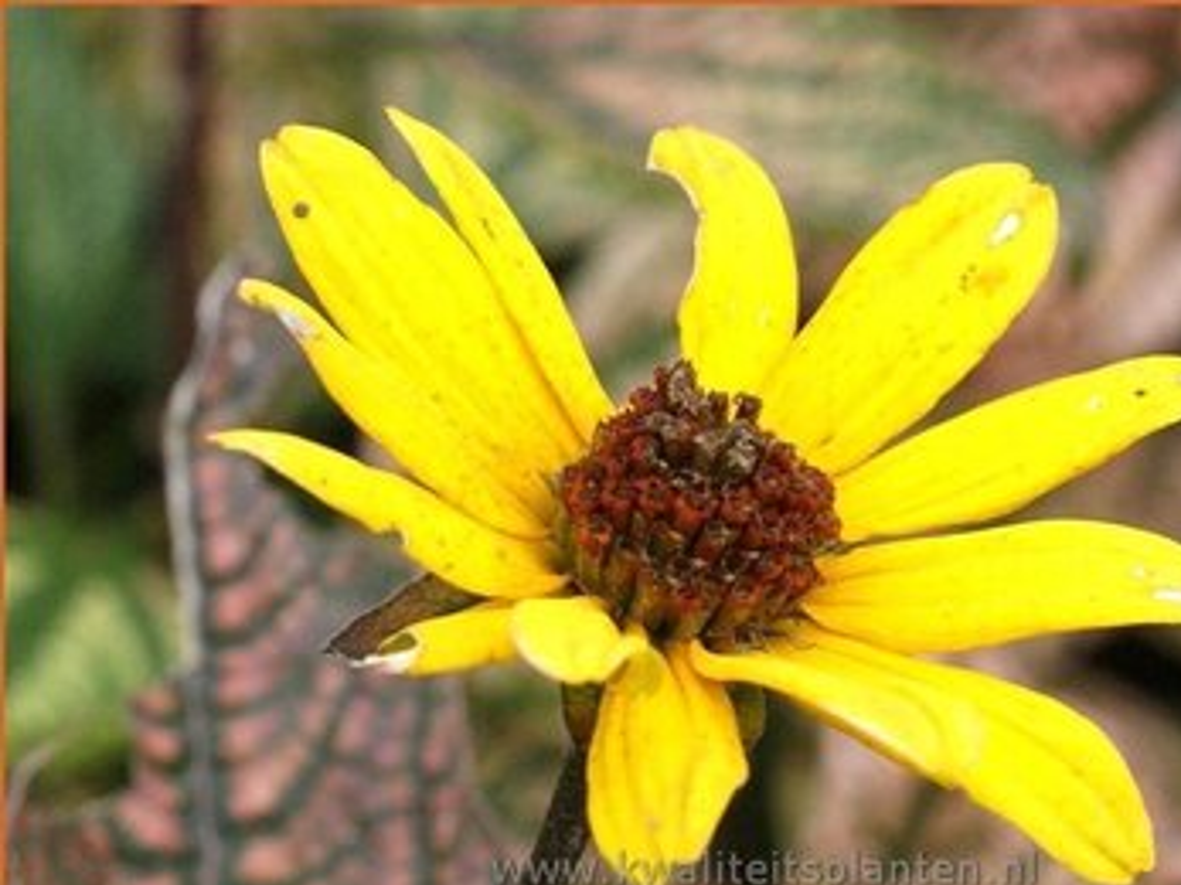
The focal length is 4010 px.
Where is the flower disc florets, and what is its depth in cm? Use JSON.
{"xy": [696, 515], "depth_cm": 24.8}
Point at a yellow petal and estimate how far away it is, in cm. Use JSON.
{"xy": [1019, 587], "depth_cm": 23.8}
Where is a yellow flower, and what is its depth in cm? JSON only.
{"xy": [740, 481], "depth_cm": 24.9}
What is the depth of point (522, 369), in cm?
25.0
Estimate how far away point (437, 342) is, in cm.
24.5
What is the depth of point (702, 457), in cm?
24.8
